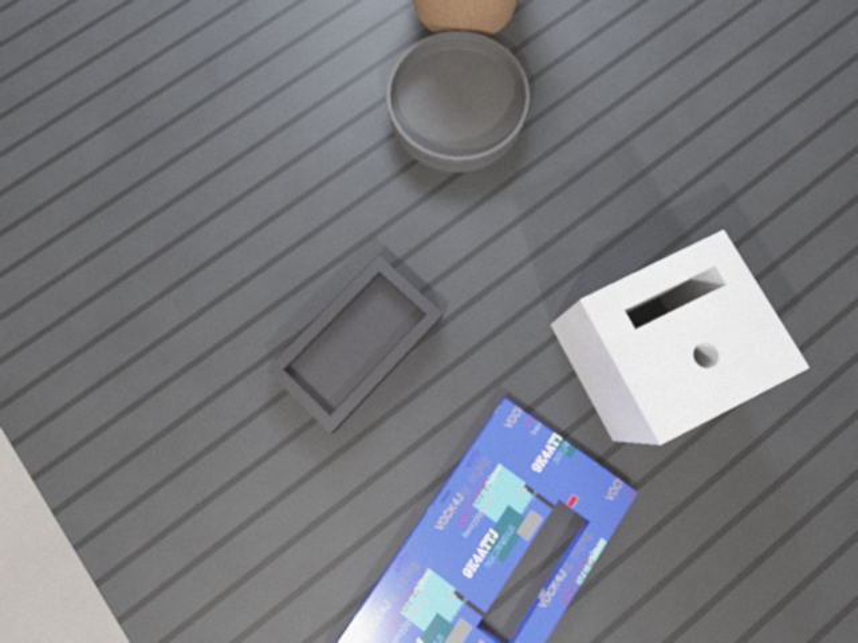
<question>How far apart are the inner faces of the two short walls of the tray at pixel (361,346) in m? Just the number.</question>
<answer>0.09</answer>
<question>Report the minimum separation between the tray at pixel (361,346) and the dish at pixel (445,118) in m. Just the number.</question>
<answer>0.08</answer>
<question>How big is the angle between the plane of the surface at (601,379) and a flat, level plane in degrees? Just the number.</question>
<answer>90</answer>
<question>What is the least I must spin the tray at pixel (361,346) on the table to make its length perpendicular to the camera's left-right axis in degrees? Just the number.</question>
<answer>43</answer>
